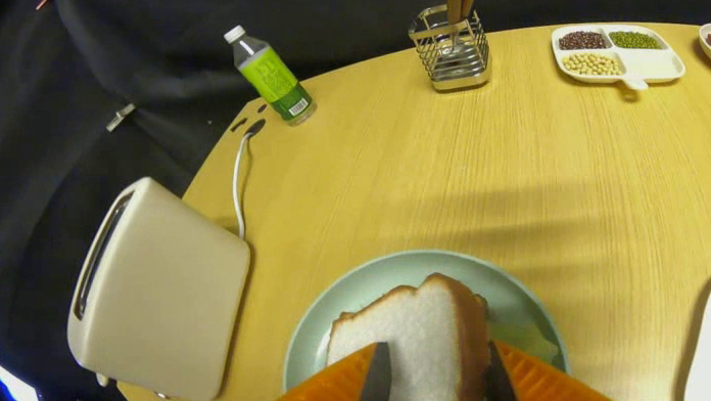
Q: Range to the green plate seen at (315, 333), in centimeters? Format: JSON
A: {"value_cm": 23.7}
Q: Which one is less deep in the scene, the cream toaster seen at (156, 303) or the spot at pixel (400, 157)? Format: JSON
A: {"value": "cream toaster seen at (156, 303)"}
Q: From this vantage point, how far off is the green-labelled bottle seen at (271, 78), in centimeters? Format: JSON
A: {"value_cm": 49.0}
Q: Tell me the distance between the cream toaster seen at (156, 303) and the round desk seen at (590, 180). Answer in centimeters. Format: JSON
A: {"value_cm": 39.3}
